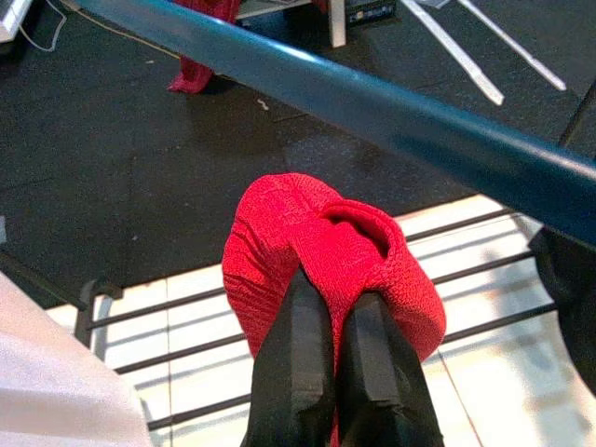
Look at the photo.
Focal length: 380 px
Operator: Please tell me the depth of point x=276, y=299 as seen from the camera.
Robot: 12.2 cm.
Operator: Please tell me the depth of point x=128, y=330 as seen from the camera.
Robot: 82.4 cm.
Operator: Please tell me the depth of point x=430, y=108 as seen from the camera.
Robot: 8.7 cm.
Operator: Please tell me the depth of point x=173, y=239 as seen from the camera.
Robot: 94.0 cm.
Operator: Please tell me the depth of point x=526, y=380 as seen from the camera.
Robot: 68.9 cm.
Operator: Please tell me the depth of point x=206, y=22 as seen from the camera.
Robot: 12.3 cm.
